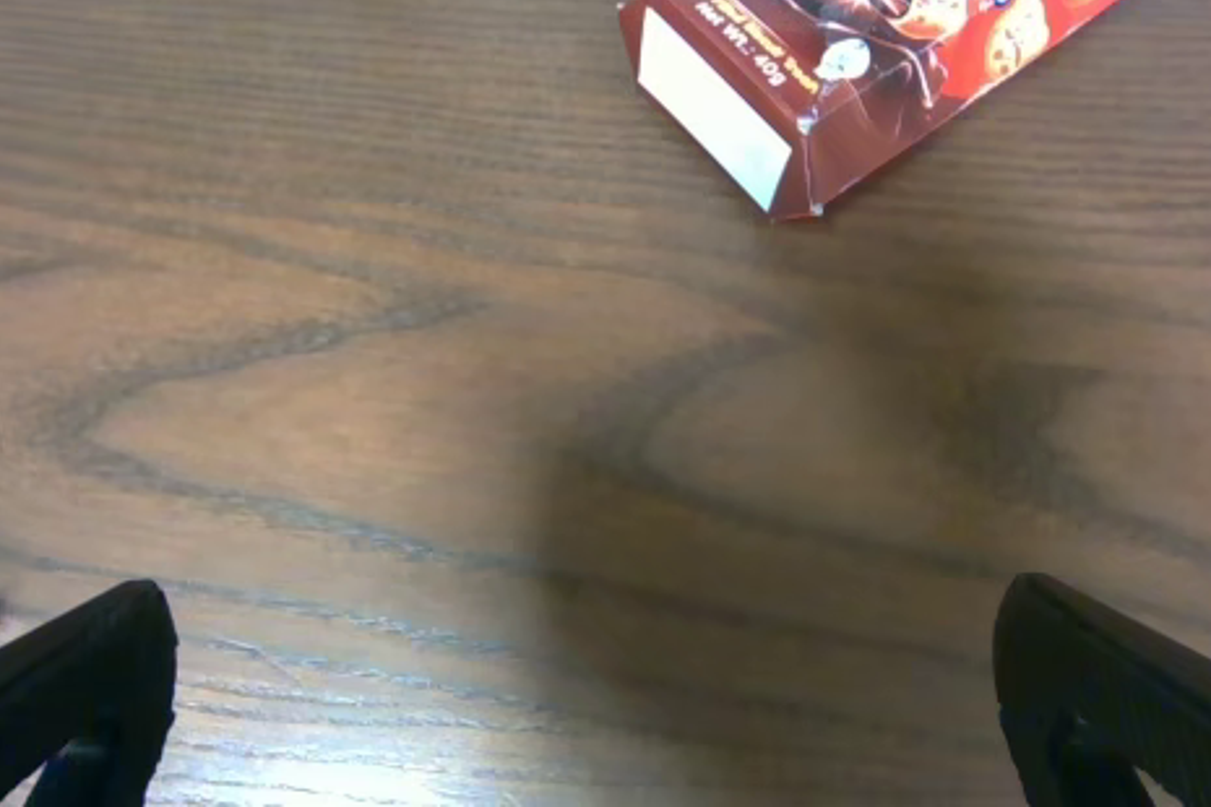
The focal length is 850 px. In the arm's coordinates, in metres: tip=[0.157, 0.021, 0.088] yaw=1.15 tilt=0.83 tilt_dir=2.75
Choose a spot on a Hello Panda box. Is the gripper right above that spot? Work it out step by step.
Hello Panda box: at (918, 1)
Spot straight below the gripper: (584, 671)
Error right in the image ~ 0.080 m
Error up in the image ~ 0.147 m
Image right, in the arm's axes = (cos(yaw), sin(yaw)) = (cos(1.15), sin(1.15)) = (0.408, 0.913)
Image up, in the arm's axes = (-sin(yaw), cos(yaw)) = (-0.913, 0.408)
Move = error right * image right + error up * image up = 0.080 * (0.408, 0.913) + 0.147 * (-0.913, 0.408) = (-0.102, 0.133) m
Target = tip + move = (0.157, 0.021) + (-0.102, 0.133) = (0.055, 0.154) m
Length of the move = sqrt((-0.102)**2 + 0.133**2) = 0.168 m
Lined up (within 0.02 m)? 0.168 >= 0.02, so no
